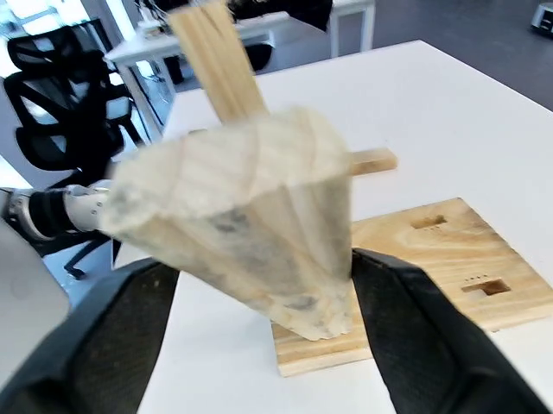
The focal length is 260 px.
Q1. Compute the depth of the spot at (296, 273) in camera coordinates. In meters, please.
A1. Depth: 0.078 m.

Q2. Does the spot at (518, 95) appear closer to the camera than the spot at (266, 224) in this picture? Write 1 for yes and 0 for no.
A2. 0

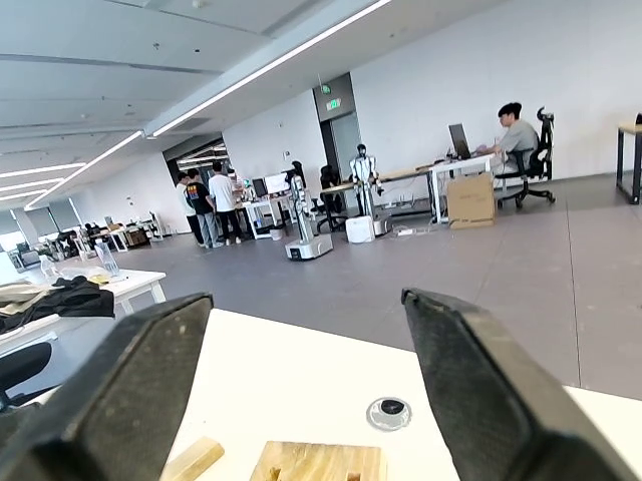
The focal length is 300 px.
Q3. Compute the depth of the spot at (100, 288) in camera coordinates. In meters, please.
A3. Depth: 1.258 m.

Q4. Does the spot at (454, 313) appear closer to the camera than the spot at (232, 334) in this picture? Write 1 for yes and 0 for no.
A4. 1

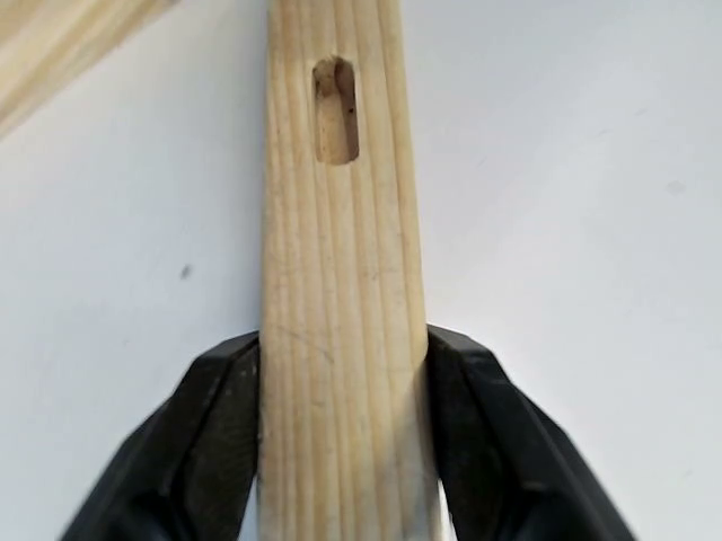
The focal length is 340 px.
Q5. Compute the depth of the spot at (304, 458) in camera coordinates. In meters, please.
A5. Depth: 0.077 m.

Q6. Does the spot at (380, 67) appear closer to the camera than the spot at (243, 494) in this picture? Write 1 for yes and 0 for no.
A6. 0

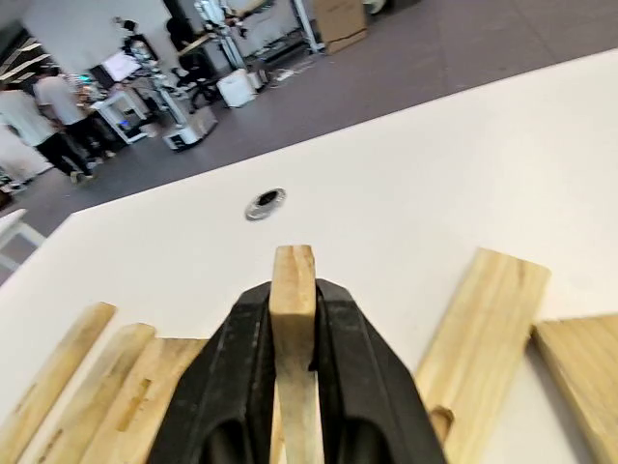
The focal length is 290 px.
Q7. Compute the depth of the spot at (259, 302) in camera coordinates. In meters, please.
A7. Depth: 0.080 m.

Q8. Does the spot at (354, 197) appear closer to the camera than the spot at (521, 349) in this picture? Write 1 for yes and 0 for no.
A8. 0

